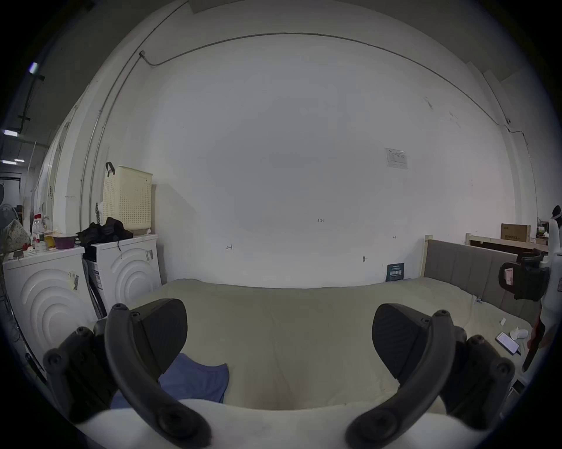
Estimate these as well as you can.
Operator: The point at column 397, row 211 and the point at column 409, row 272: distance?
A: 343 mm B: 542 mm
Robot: B: 542 mm
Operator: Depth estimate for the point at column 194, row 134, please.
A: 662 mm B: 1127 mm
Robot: B: 1127 mm
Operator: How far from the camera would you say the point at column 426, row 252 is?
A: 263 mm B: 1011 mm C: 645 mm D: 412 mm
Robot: B: 1011 mm
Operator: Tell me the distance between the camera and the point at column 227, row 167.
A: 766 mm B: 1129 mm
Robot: B: 1129 mm
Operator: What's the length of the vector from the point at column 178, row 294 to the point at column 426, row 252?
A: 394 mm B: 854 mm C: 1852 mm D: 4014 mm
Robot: C: 1852 mm
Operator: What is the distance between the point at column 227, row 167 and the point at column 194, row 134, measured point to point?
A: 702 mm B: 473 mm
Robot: B: 473 mm
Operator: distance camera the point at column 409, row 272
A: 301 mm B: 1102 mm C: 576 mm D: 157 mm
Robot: B: 1102 mm
